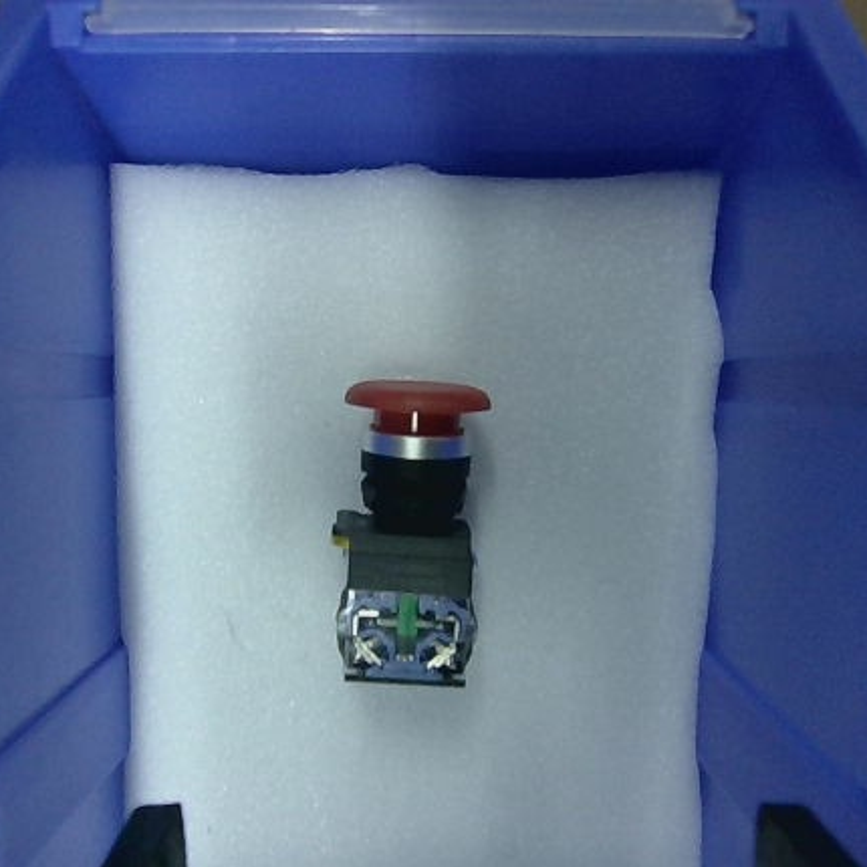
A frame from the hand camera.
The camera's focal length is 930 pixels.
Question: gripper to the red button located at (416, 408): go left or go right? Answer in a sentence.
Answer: Relative to the end effector, the red button located at (416, 408) falls on the left.

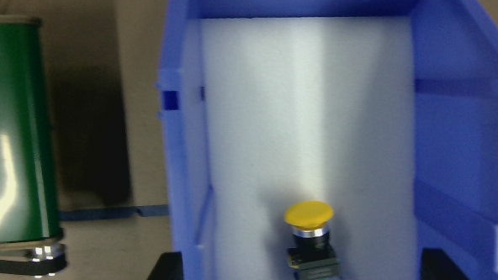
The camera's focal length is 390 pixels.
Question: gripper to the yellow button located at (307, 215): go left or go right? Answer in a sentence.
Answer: Relative to the end effector, the yellow button located at (307, 215) falls on the right.

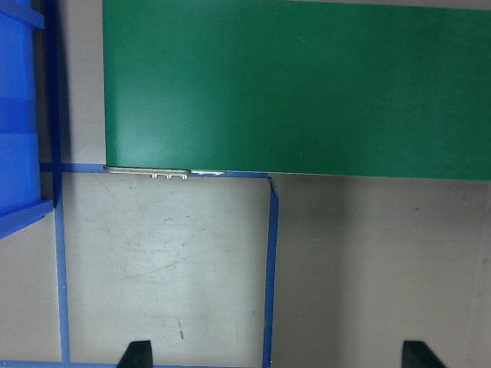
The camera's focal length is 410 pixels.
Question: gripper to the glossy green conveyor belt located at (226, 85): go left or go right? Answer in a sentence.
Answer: Relative to the end effector, the glossy green conveyor belt located at (226, 85) falls on the left.

